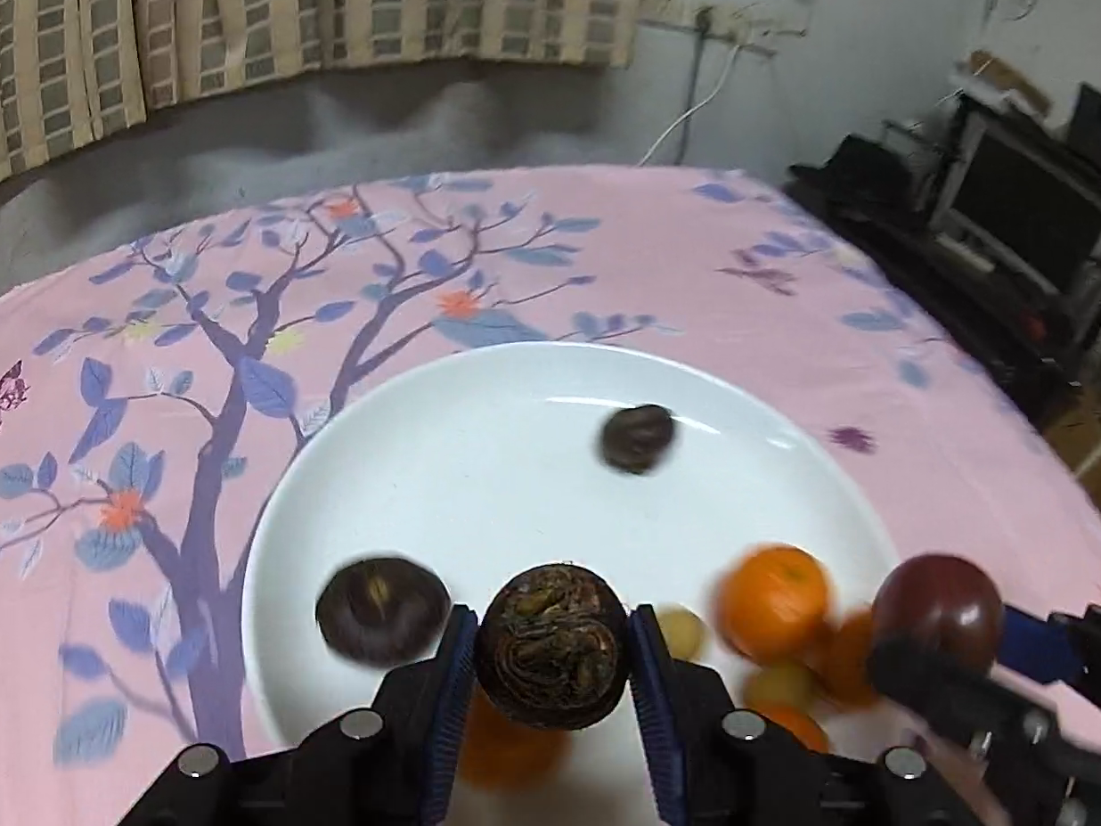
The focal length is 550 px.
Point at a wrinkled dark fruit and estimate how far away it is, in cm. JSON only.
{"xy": [550, 650], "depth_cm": 10.6}
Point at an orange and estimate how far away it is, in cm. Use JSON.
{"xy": [772, 607], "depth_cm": 17.7}
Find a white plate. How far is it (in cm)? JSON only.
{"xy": [466, 466], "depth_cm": 23.9}
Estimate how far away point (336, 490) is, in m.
0.206
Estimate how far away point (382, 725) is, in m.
0.074
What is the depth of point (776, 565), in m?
0.184
